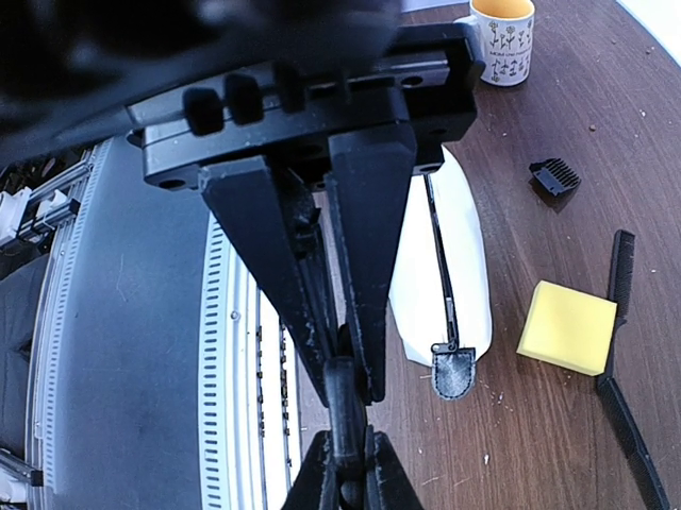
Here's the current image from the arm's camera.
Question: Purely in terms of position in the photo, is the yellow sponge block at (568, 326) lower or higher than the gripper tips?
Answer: higher

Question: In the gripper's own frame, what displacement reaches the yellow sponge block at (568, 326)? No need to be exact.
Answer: right: 20 cm, down: 9 cm, forward: 17 cm

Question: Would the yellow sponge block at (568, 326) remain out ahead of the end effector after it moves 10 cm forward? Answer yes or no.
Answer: yes

